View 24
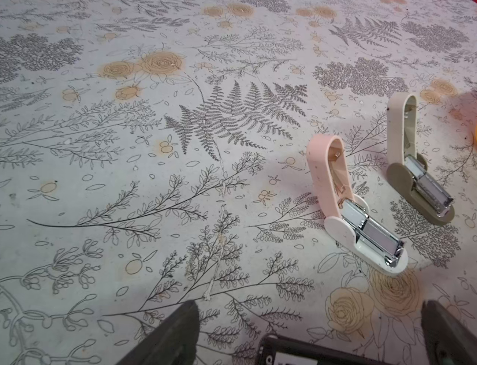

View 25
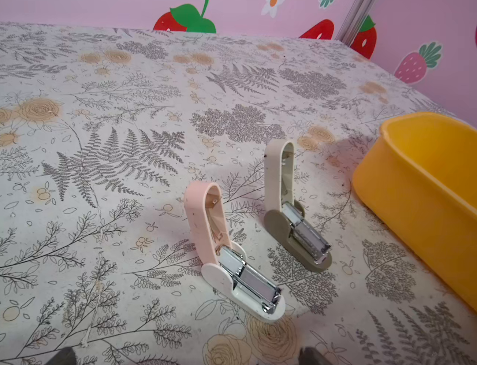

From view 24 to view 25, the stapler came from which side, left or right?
right
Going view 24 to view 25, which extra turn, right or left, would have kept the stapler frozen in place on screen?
left
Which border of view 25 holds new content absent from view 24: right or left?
right
